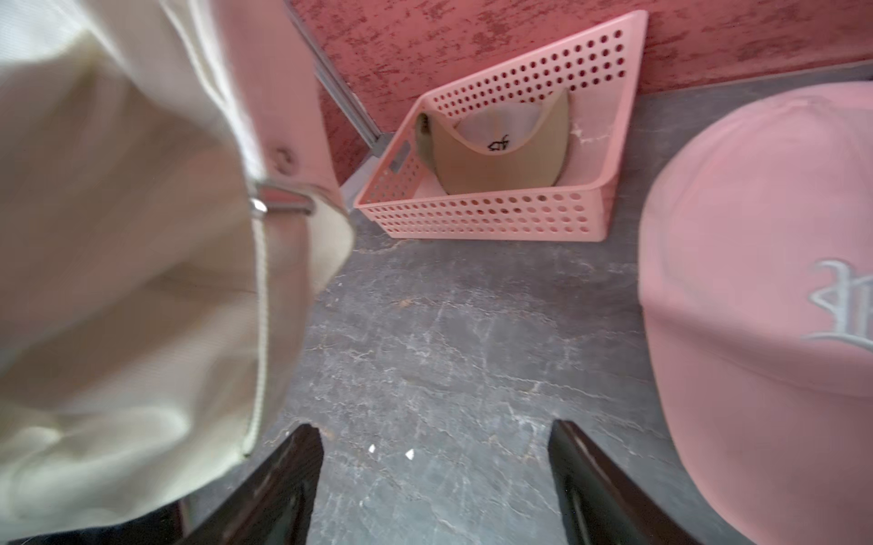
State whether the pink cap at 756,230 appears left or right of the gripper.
right
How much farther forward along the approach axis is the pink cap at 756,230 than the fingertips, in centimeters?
9.5
